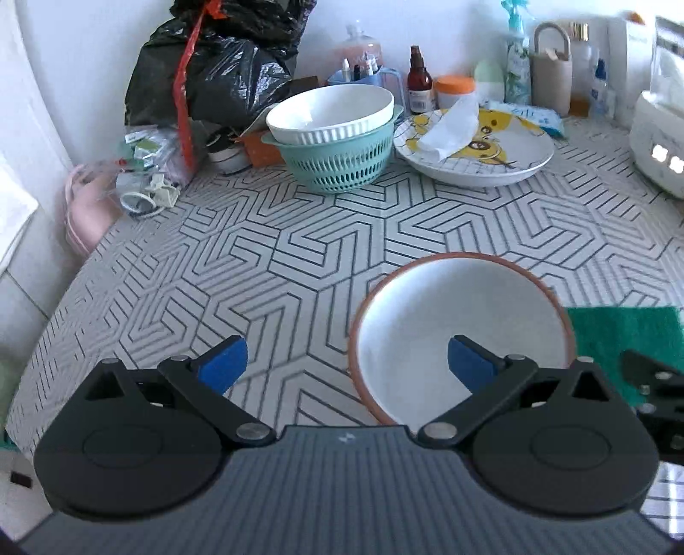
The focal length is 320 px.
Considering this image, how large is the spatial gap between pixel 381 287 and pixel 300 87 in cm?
43.6

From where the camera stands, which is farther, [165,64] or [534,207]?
[165,64]

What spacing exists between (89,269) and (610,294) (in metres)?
0.691

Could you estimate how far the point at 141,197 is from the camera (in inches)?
17.29

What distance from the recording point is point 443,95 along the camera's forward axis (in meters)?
0.468

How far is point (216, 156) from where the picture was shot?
1.522 ft

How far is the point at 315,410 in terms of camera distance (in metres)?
0.202

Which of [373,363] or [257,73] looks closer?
[373,363]

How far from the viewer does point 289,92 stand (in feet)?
1.467

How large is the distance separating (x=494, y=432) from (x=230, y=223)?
0.388 m

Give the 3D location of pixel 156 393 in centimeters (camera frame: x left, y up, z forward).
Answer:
(5.7, -4.0, 7.9)

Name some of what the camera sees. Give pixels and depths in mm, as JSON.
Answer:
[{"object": "brown-rimmed white bowl", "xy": [460, 325], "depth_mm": 201}]

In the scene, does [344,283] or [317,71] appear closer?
[344,283]

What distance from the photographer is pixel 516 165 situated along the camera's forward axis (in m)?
0.336

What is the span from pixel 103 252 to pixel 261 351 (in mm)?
407

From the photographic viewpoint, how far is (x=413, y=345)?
0.692ft

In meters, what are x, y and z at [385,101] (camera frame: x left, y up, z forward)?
(-0.046, 0.186, 0.331)

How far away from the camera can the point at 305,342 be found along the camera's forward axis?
9.56 inches
